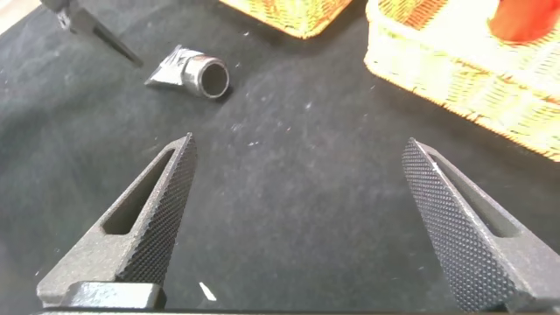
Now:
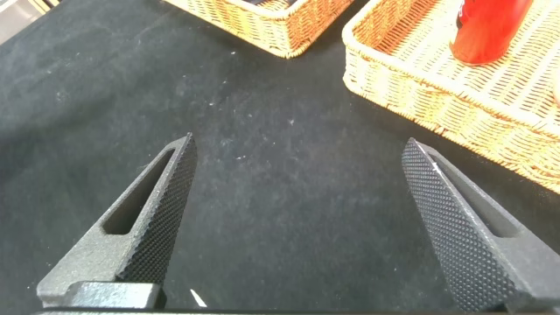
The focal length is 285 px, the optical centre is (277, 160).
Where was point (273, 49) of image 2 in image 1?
[289, 28]
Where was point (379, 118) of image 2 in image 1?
[404, 103]
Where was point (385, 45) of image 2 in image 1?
[412, 22]
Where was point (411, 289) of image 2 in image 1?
[439, 289]
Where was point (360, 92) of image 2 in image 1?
[384, 74]
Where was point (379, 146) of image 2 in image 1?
[404, 133]
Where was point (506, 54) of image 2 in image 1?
[553, 31]
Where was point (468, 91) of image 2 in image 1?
[512, 71]
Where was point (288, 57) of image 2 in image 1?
[304, 37]
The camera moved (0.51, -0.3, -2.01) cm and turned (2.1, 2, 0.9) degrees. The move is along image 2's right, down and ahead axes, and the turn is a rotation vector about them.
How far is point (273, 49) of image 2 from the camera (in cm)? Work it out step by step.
Match in image 1: (289, 28)
Lens distortion: small
With the camera's turn undone = (289, 28) rotated by (-2.1, -2, -0.9) degrees = (277, 40)
Shift in y = 40 − 49 = -9 px, too small to triangulate
Estimated depth ≈ 38.9 cm
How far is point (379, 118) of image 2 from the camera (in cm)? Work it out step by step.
Match in image 1: (404, 103)
Lens distortion: small
With the camera's turn undone = (404, 103) rotated by (-2.1, -2, -0.9) degrees = (391, 113)
Shift in x = 391 − 379 = 12 px
Pixels from centre = 391 − 277 = 114 px
Depth = (focal length × move right − pixels from centre × move ahead) ÷ shift = (285 × 0.51 − 114 × (-2.01)) ÷ 12 = (145.35 − (-229.14)) ÷ 12 = 374.49 ÷ 12 = 31.2 cm
